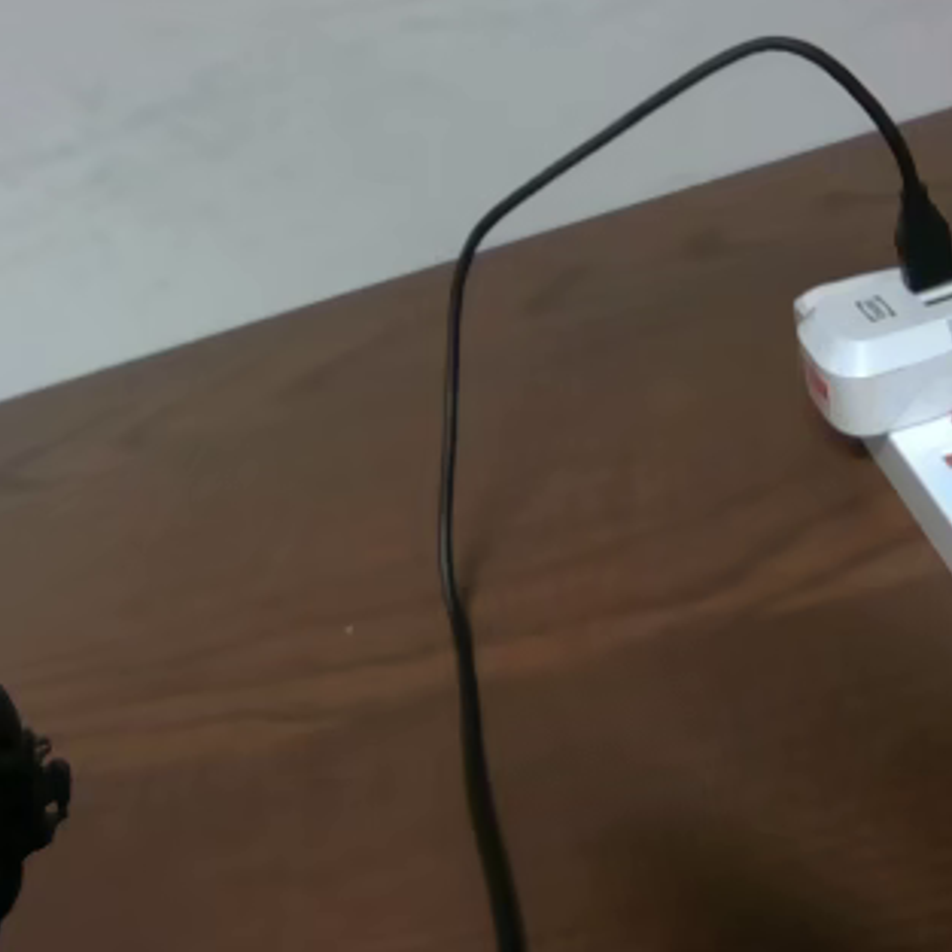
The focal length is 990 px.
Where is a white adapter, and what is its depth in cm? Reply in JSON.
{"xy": [910, 354], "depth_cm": 31.2}
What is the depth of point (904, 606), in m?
0.294
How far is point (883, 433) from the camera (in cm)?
32.7
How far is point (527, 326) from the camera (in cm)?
50.8
